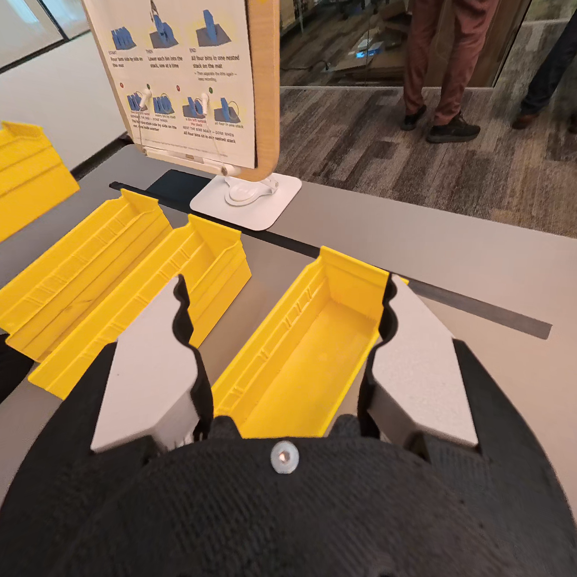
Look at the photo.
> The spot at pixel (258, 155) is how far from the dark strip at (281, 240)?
155mm
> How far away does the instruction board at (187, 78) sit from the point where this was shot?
321mm
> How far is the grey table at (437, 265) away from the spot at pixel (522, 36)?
3441mm
